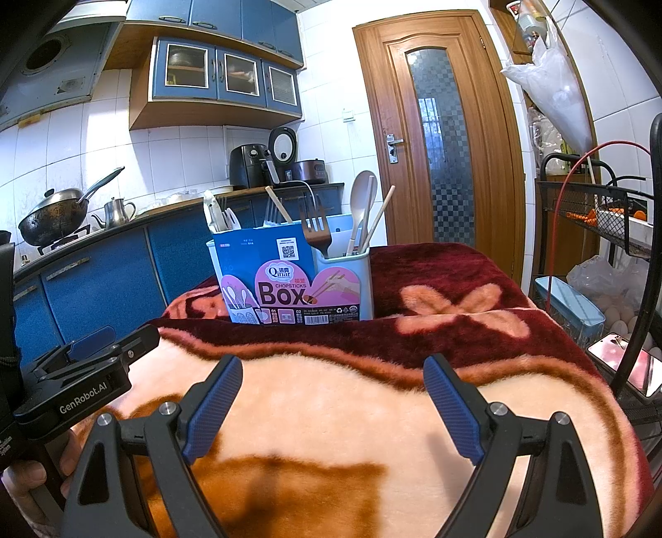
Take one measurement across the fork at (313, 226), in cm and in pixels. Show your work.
Physical size ~ 2.4 cm
Opposite edges: (302, 230), (327, 223)
Size in the image = sqrt((327 - 302)**2 + (230 - 223)**2) = 26 px
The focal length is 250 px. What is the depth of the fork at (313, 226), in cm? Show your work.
Distance = focal length * physical size / size in the image = 250 * 2.4 / 26 = 23.1 cm
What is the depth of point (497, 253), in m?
1.23
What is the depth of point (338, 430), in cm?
14.3
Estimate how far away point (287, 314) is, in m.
0.28
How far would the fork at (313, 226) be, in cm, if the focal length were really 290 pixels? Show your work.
Distance = focal length * physical size / size in the image = 290 * 2.4 / 26 = 26.8 cm
